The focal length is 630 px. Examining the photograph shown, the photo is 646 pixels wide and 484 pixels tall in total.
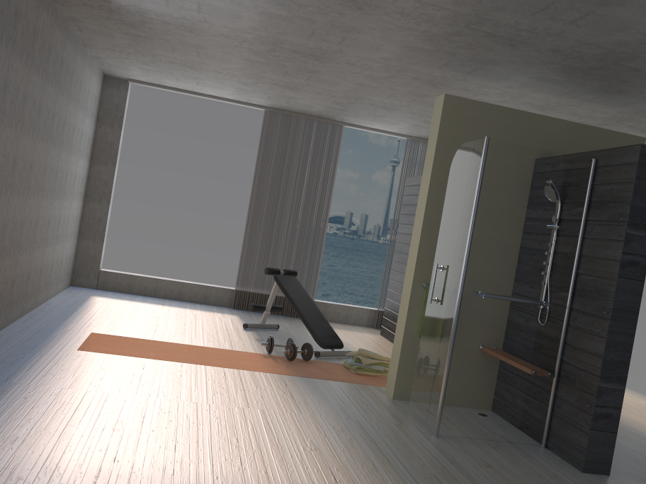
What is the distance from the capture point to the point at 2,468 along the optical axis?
2.74 m

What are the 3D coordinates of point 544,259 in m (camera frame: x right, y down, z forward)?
(1.54, 0.12, 4.38)

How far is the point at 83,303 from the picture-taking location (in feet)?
23.0

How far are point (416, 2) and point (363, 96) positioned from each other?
290cm

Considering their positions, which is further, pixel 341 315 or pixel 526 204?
pixel 341 315

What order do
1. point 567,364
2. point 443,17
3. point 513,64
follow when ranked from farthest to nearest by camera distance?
point 513,64 → point 567,364 → point 443,17

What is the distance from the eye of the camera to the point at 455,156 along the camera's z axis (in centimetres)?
473

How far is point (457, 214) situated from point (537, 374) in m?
1.25

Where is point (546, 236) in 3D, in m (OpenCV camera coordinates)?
(1.55, -0.04, 4.38)

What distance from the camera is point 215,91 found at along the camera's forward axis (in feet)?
26.0

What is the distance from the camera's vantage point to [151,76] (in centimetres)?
761

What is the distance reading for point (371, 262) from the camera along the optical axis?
1514 inches

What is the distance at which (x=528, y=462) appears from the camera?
4088mm

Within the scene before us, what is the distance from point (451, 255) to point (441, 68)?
1.74 meters

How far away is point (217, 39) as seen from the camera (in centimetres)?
550

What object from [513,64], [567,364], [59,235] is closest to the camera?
[567,364]

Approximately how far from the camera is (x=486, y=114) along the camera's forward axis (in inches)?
203

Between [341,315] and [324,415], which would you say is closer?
[324,415]

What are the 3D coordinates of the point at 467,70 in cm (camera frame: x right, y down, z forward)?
(119, -142, 521)

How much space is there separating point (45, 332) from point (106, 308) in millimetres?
1569

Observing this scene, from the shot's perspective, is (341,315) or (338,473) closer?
(338,473)

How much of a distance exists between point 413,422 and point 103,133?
18.6ft

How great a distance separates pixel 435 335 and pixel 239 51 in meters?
3.16
